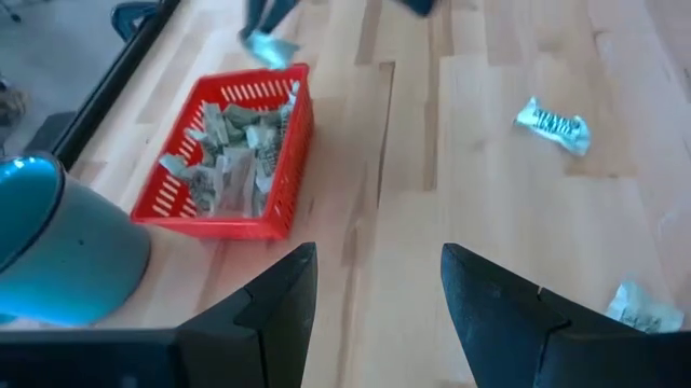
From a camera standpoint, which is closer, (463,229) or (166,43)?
(463,229)

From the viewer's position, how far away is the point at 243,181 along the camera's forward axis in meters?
0.27

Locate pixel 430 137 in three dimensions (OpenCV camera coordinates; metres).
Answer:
(0.068, -0.050, 0.292)

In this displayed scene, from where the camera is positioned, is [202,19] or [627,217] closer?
[627,217]

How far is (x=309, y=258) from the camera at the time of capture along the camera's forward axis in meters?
0.09

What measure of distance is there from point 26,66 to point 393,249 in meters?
3.52

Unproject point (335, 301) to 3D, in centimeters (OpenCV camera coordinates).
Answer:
(-0.9, 7.1, 24.0)

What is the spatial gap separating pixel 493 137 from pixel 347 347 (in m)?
0.19

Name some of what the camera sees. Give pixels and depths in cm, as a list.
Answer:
- round dark green cup (54, 248): 22.1 cm

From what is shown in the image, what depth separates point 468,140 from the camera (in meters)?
0.28

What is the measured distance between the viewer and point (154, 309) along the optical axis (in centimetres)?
27.1

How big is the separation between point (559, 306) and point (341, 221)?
0.21 meters

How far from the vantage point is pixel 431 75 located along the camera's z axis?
1.080 ft

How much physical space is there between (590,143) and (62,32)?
3723mm

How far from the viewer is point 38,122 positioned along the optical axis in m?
2.14

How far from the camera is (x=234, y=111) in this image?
30.0 centimetres

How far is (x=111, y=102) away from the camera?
1.444 feet
